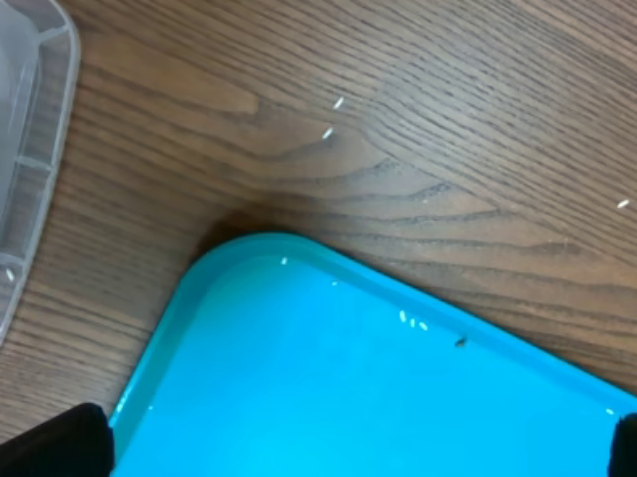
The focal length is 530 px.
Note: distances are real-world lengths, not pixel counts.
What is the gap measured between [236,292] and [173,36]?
0.400ft

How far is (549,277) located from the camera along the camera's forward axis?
0.912 feet

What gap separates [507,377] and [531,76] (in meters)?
0.163

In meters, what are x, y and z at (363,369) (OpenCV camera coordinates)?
(0.025, 0.071, 0.280)

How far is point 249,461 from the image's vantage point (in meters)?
0.288

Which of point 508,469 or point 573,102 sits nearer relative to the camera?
point 573,102

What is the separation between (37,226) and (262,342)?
0.388 feet

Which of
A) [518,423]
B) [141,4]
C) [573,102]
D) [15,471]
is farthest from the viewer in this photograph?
[518,423]

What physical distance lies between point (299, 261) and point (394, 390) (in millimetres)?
91

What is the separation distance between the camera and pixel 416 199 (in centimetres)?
26.3

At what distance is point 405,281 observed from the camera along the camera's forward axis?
0.273 meters

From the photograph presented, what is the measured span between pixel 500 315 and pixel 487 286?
0.019 metres

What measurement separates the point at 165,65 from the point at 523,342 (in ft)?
0.751

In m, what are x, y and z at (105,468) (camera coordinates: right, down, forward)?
(-0.039, 0.042, 0.099)

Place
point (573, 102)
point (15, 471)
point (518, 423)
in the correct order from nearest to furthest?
point (15, 471) < point (573, 102) < point (518, 423)

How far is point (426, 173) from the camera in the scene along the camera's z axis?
0.260 meters

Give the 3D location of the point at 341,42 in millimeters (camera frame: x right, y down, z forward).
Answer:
(11, -91, 244)

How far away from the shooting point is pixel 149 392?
27.4 centimetres

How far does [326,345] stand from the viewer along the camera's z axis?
27.5cm

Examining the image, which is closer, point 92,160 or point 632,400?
point 92,160

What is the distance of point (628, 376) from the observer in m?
0.296

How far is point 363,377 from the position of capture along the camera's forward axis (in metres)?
0.281

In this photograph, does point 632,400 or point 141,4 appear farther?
point 632,400
